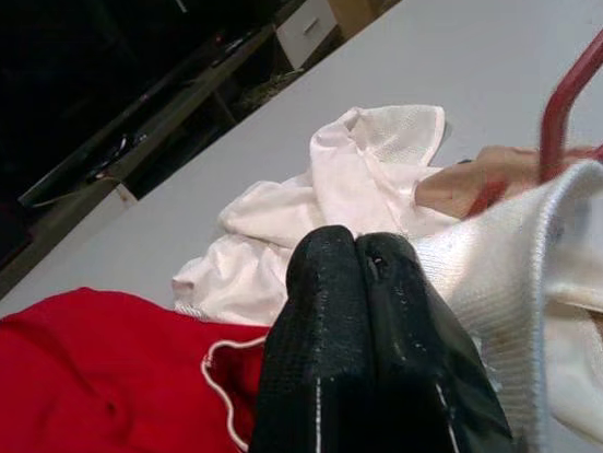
Question: How far off is the surface at column 305, row 86 from whoever took this picture? Reply in plain English.
Answer: The camera sees the surface at column 305, row 86 at a depth of 732mm.

Question: Quick one: the surface at column 86, row 421 or the surface at column 193, row 264, which is farther out from the camera? Reply in plain English.
Answer: Ranking the surface at column 193, row 264 and the surface at column 86, row 421 by depth, the farther comes out as the surface at column 193, row 264.

Question: Straight-line distance, the surface at column 442, row 213 to the surface at column 193, row 264? Reply in plain English.
Answer: Between the surface at column 442, row 213 and the surface at column 193, row 264, the distance is 245mm.

Question: The surface at column 340, row 317 — depth? Reply in plain English.
Answer: The surface at column 340, row 317 lies at roughly 65mm from the camera.

